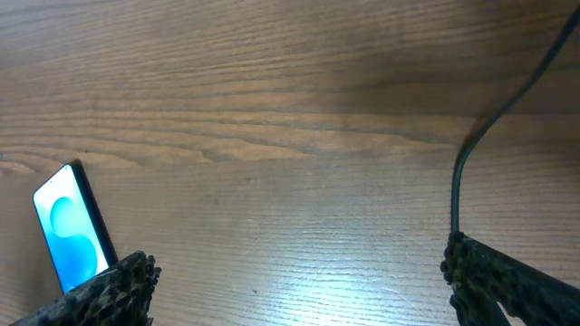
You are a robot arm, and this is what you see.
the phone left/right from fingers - left 21.5 centimeters
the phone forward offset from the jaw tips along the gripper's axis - 16.4 centimeters
